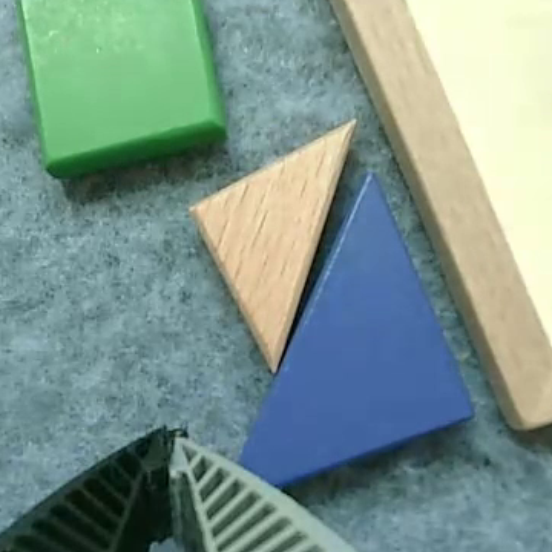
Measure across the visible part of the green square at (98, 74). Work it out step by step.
Real size ≈ 3.4 cm
Opposite edges: (32, 86), (211, 54)
Size in the image = √((211 - 32)² + (86 - 54)²) = 182 px
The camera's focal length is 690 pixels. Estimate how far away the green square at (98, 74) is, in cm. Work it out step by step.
Distance = focal length × real size / size in the image = 690 × 3.4 / 182 = 12.9 cm
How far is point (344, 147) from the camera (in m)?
0.124
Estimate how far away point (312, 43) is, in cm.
13.5
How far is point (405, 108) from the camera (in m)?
0.123
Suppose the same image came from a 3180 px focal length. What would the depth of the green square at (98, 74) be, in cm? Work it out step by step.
Distance = focal length × real size / size in the image = 3180 × 3.4 / 182 = 59.4 cm
